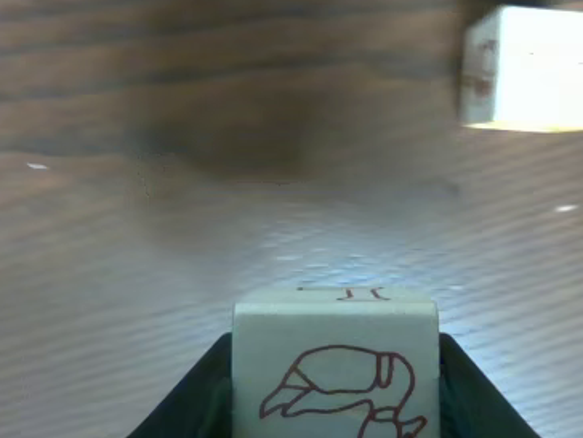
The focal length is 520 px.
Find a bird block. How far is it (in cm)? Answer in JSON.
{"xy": [333, 345], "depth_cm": 7.7}
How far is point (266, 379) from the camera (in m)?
0.076
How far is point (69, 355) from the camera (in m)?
0.160
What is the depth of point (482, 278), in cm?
17.0
